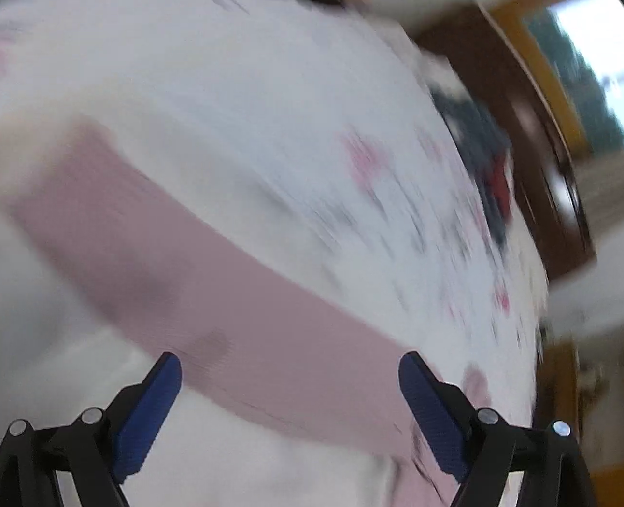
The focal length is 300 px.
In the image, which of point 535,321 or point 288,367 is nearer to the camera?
point 288,367

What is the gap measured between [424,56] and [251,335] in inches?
57.81

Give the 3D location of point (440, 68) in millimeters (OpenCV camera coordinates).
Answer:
(600, -857, 1080)

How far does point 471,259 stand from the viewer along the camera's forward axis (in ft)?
2.29

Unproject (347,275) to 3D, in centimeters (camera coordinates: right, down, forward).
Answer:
(3.7, 2.3, 31.1)

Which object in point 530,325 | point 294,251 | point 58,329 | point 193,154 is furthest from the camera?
point 530,325

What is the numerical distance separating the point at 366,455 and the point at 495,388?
21.58 inches

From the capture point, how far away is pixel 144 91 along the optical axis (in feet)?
0.65

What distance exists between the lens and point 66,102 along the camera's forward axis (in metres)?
0.14

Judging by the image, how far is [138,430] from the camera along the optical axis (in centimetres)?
6.4

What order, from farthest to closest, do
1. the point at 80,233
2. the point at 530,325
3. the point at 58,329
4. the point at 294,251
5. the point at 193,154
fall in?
the point at 530,325
the point at 294,251
the point at 193,154
the point at 80,233
the point at 58,329

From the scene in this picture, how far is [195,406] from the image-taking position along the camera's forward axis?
6.40 inches

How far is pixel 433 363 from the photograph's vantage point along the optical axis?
403 mm

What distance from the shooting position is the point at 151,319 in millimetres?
162

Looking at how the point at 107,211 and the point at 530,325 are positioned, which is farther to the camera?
the point at 530,325

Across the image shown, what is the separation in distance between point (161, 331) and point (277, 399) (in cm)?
10.2

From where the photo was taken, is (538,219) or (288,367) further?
(538,219)

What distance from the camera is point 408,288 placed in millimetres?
405

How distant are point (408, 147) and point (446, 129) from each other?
502 millimetres

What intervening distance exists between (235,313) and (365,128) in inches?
16.12

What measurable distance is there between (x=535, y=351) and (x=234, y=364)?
160.1 cm

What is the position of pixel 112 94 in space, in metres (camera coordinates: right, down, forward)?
(-0.157, -0.135, 0.176)

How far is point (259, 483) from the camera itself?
0.556 ft
